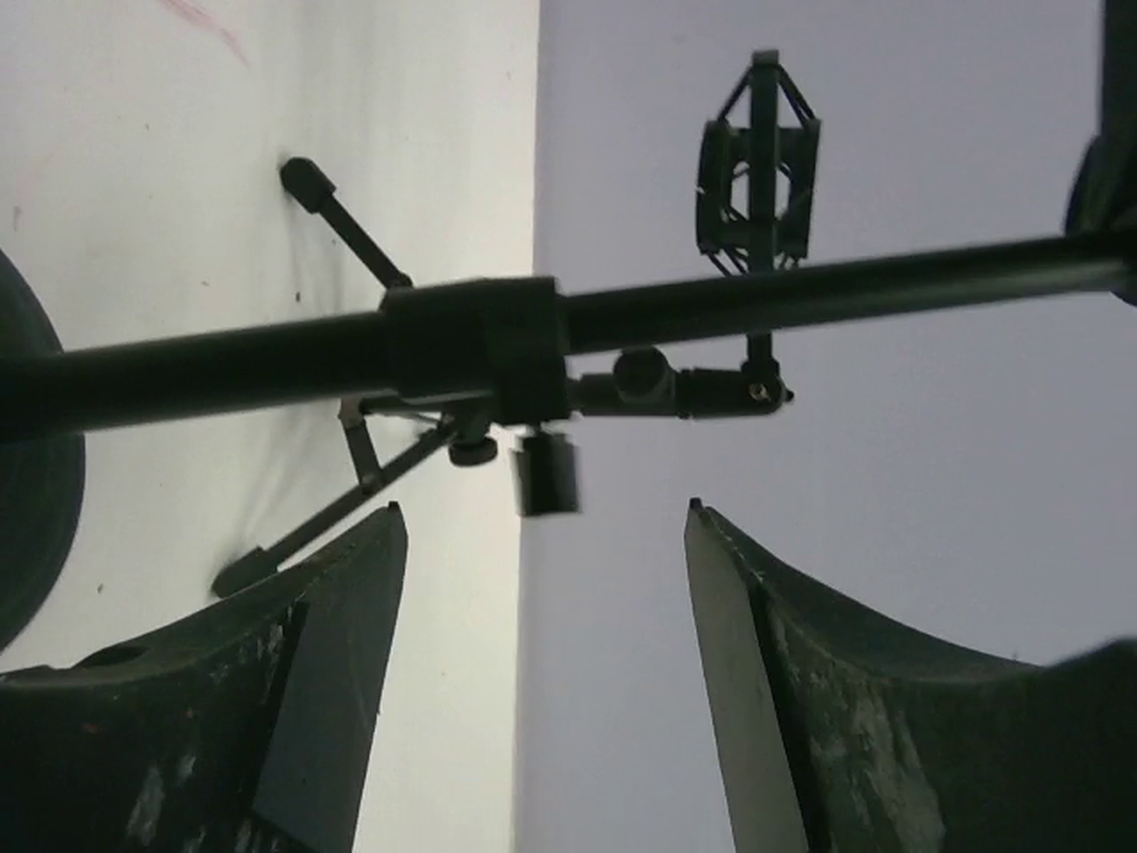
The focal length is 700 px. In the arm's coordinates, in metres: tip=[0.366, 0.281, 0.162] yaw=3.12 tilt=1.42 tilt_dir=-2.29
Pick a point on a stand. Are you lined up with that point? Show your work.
Stand: pixel (267, 370)
Where the gripper would land if lowered straight down: left of the picture
Offset right in the picture ≈ -0.051 m (measured in the arm's xy plane; from this camera angle, the point appears right of the landing spot)
Offset up in the picture ≈ 0.030 m
Picture right, in the arm's axes = (cos(yaw), sin(yaw)) = (cos(3.12), sin(3.12)) = (-1.000, 0.022)
Picture up, in the arm's axes = (-sin(yaw), cos(yaw)) = (-0.022, -1.000)
Move = offset right × picture right + offset up × picture up = -0.051 × (-1.000, 0.022) + 0.030 × (-0.022, -1.000) = (0.050, -0.031) m
Target = tip + move = (0.366, 0.281) + (0.050, -0.031) = (0.416, 0.250) m
Distance to move = √(0.050² + (-0.031)²) = 0.059 m
Lined up (within 0.02 m)? 0.059 ≥ 0.02, so no
